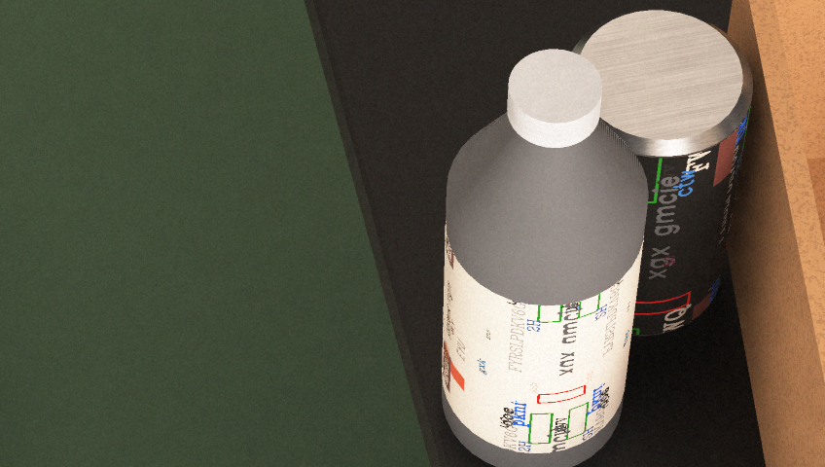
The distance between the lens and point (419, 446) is 1732 mm.
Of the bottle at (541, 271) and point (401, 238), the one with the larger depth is point (401, 238).
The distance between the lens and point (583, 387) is 965 mm.
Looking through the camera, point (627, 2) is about 1137 mm away.
